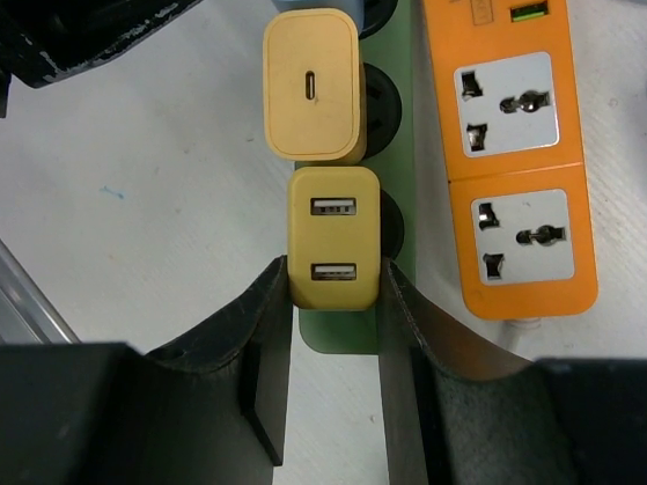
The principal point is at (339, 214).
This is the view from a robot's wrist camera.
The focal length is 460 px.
What are the coordinates, in cm, of the orange power strip in a camera-centered frame with axes x right, y down, z forward?
Answer: 6.5, -3.2, 16.6
